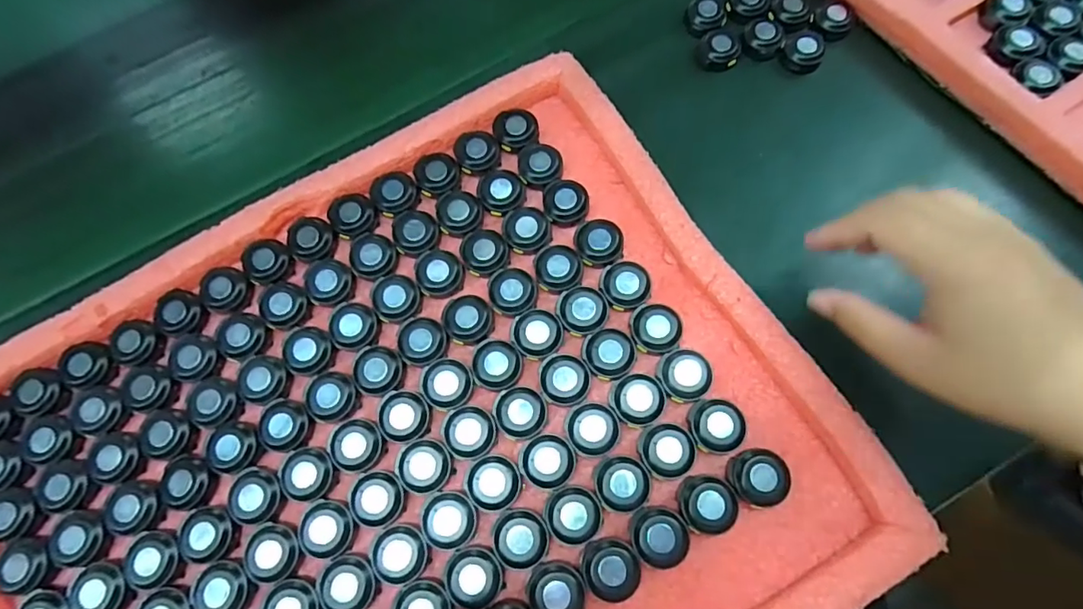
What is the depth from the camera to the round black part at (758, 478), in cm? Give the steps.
Edge pixels: (728, 478), (790, 478)
Real span parallel to the image plane ~ 3.4 cm
Span in pixels = 790 - 728 = 62 px
Focal length ~ 520 px
Depth = focal length * real span / span in pixels = 520 * 3.4 / 62 = 28.5 cm
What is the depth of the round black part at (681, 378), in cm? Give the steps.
Edge pixels: (657, 374), (712, 374)
Real span parallel to the image plane ~ 3.1 cm
Span in pixels = 712 - 657 = 55 px
Depth = focal length * real span / span in pixels = 520 * 3.1 / 55 = 29.3 cm
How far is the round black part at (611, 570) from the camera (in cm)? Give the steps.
Edge pixels: (610, 538), (610, 602)
Real span parallel to the image plane ~ 3.3 cm
Span in pixels = 602 - 538 = 64 px
Depth = focal length * real span / span in pixels = 520 * 3.3 / 64 = 26.8 cm
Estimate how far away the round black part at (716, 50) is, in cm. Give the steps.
Edge pixels: (696, 50), (741, 50)
Real span parallel to the image plane ~ 3.3 cm
Span in pixels = 741 - 696 = 45 px
Depth = focal length * real span / span in pixels = 520 * 3.3 / 45 = 38.1 cm
